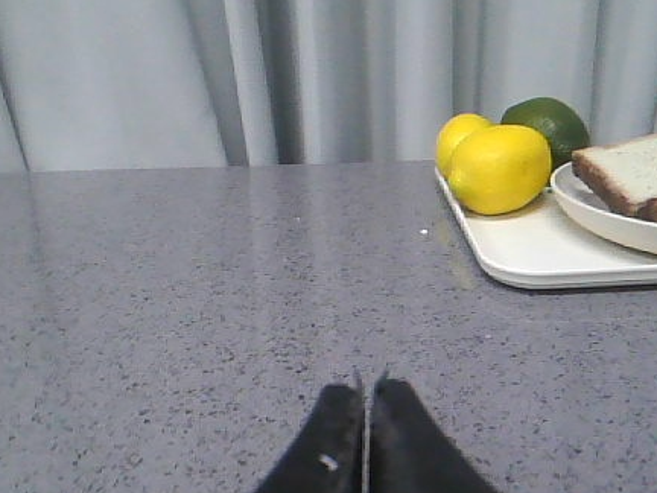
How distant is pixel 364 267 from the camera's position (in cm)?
46.7

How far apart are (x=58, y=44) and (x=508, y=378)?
0.537 metres

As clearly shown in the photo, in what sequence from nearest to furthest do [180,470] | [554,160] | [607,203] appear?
1. [180,470]
2. [607,203]
3. [554,160]

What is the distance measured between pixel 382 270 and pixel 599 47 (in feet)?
1.215

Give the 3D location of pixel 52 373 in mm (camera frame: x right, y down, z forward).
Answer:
(-131, 61, 363)

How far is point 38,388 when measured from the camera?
0.351 meters

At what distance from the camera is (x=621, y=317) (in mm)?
383

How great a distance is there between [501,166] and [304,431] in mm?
431

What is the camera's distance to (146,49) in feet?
2.228

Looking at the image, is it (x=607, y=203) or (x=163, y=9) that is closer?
(x=607, y=203)

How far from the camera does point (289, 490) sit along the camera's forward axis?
0.281 ft

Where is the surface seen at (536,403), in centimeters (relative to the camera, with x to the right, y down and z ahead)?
(8.8, 6.6, 31.1)

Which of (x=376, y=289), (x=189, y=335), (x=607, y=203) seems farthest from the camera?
(x=607, y=203)

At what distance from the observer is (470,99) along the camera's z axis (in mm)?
729

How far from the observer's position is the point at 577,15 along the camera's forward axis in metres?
0.657

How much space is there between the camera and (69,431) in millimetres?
316

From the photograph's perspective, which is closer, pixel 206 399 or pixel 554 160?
pixel 206 399

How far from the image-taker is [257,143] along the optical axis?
713 mm

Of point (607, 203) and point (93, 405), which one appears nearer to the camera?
point (93, 405)

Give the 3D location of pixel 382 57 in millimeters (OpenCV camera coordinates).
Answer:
(51, -178, 705)

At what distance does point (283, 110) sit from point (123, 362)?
412mm

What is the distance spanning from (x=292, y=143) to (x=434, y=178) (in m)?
0.164

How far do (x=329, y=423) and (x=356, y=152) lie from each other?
0.650 meters
